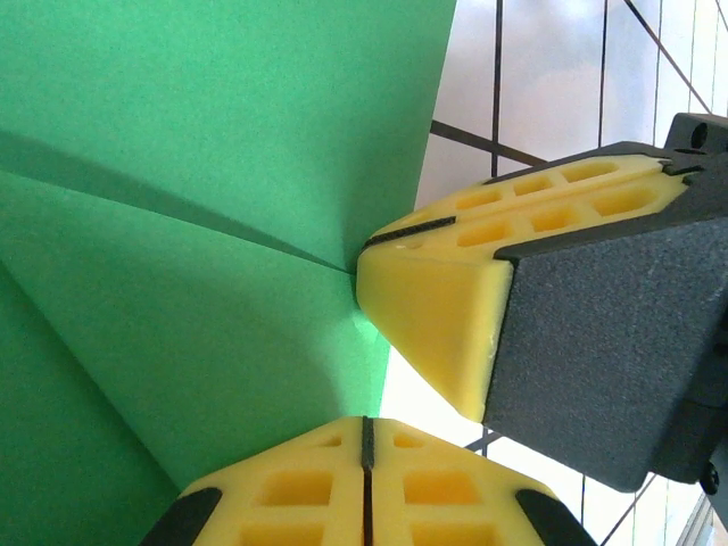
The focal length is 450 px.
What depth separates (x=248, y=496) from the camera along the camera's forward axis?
6.3cm

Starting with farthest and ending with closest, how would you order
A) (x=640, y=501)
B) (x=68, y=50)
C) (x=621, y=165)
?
(x=640, y=501), (x=621, y=165), (x=68, y=50)

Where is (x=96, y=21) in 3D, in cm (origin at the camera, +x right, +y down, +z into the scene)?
(-4.0, -3.8, 6.7)

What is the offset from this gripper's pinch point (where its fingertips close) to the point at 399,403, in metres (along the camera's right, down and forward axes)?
(0.009, 0.001, 0.029)

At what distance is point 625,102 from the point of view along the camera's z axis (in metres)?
0.243

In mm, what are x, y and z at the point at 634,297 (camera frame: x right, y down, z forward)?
(43, 3, 70)

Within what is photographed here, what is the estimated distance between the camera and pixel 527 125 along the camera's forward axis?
16.5cm

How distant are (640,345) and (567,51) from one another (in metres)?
0.159

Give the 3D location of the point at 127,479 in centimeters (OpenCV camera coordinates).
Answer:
(-3.9, 3.4, 7.4)

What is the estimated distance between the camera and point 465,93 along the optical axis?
13.7 centimetres

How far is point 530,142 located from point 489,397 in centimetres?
11.8

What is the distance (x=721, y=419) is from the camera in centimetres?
8.1

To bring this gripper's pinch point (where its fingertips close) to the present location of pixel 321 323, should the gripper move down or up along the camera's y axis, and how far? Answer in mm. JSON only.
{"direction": "up", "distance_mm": 24}

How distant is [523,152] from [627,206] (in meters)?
0.090

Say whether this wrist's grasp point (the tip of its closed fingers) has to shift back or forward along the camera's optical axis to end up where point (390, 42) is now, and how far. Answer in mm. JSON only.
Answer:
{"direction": "forward", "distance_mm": 18}

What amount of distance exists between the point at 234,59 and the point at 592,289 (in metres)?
0.075

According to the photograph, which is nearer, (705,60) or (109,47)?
(109,47)

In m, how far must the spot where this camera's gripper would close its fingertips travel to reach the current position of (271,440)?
0.021

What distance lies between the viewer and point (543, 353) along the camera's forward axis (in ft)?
0.254

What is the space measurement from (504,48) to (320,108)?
0.088 metres

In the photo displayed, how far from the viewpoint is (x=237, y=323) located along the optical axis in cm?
7.8

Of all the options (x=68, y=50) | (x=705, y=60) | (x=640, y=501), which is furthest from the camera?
(x=705, y=60)

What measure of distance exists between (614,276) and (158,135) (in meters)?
0.077

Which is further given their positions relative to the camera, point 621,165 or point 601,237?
point 621,165

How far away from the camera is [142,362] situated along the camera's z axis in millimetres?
68

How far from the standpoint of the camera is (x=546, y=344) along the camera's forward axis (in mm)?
77

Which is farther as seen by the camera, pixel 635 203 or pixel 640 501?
pixel 640 501
